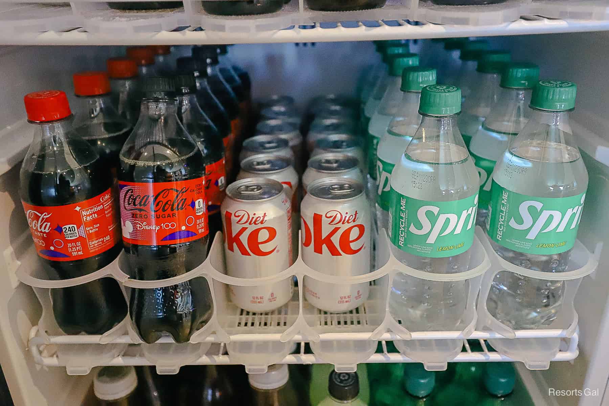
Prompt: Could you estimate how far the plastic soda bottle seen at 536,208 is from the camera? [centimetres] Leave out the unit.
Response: 48.9

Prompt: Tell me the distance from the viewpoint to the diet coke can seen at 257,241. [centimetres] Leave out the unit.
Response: 52.3

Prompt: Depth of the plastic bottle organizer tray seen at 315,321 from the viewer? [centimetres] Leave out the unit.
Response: 55.4

